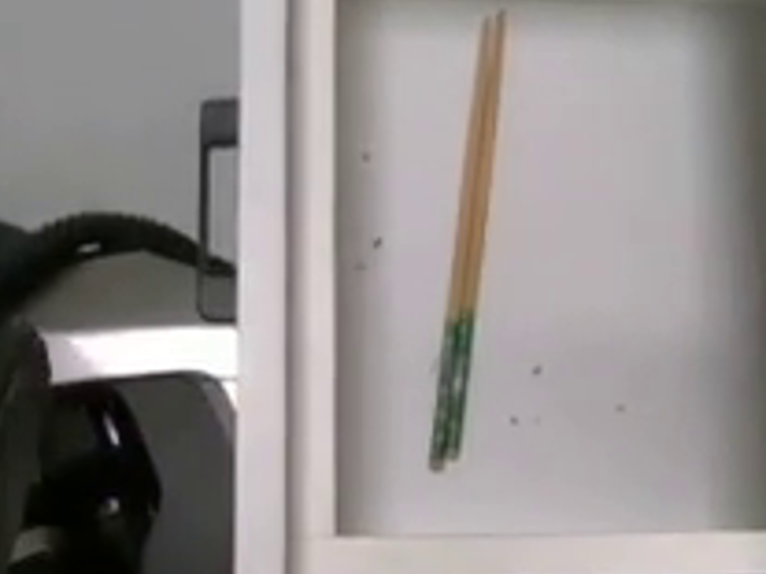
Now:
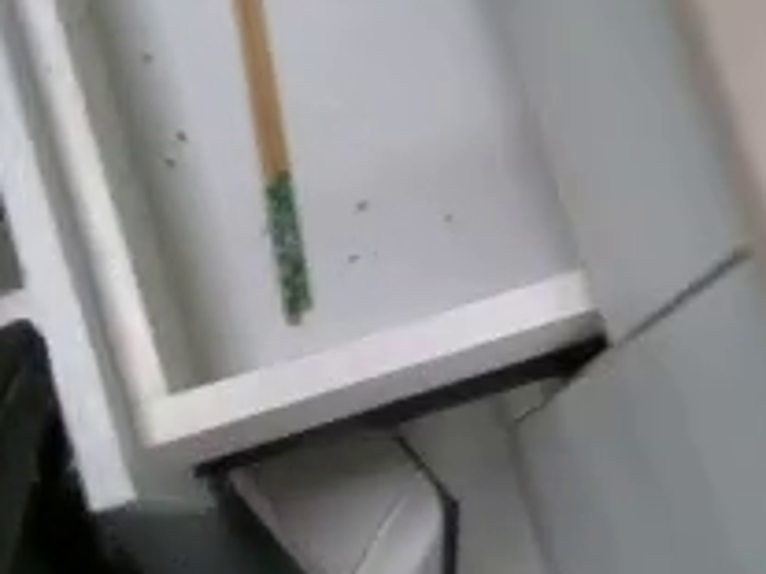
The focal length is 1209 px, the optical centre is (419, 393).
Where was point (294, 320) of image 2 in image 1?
[436, 466]
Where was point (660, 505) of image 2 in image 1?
out of view
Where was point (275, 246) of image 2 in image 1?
[440, 385]
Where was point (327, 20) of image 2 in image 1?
[558, 173]
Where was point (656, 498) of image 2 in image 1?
out of view
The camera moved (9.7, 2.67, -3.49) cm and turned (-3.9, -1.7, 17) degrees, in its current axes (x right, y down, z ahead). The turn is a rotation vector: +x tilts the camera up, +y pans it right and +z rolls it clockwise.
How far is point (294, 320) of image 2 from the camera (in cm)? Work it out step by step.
Match in image 1: (436, 466)
Lens distortion: small
Without the rotation = (436, 466) rotated by (3.9, 1.7, -17) degrees = (480, 371)
Disparity in x = 480 - 294 = 186 px
Pixels from centre = 480 - 419 = 61 px
Depth = (focal length · move right - pixels from centre · move ahead) / disparity = (1209 · 9.7 - 61 · (-3.49)) / 186 = (11727.3 - (-212.89)) / 186 = 11940.19 / 186 = 64.2 cm
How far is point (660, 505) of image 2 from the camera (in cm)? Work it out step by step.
Match in image 1: out of view, so can't triangulate
Depth ≈ 45.5 cm
